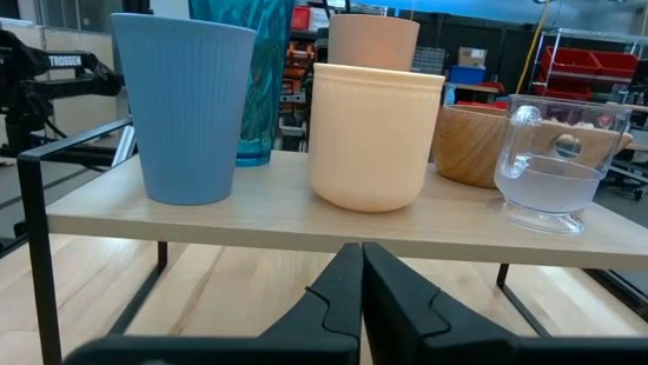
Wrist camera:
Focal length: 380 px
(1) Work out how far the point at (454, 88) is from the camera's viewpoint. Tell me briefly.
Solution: The point at (454, 88) lies at roughly 4.53 m from the camera.
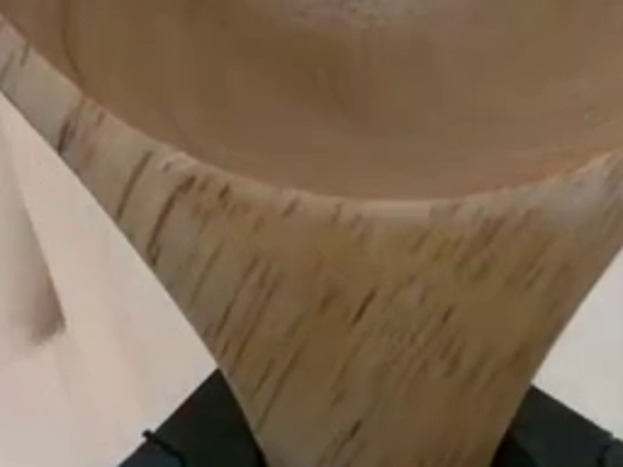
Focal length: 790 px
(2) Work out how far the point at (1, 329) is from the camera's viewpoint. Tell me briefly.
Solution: The point at (1, 329) lies at roughly 0.32 m from the camera.
